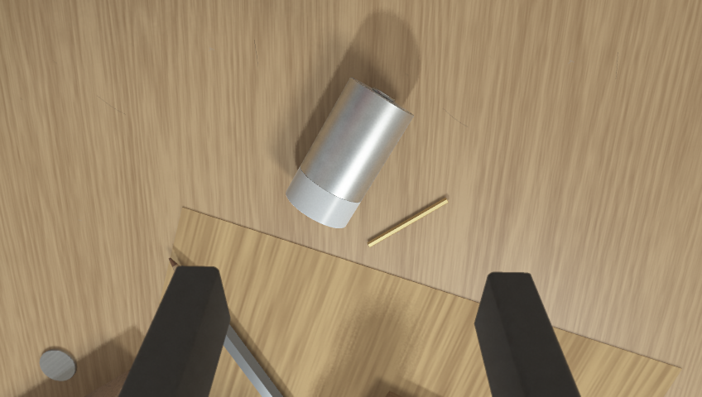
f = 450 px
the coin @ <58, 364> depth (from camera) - 0.261 meters.
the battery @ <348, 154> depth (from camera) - 0.189 meters.
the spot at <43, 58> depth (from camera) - 0.213 meters.
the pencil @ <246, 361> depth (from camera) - 0.247 meters.
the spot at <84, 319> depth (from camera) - 0.254 meters.
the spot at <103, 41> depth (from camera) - 0.210 meters.
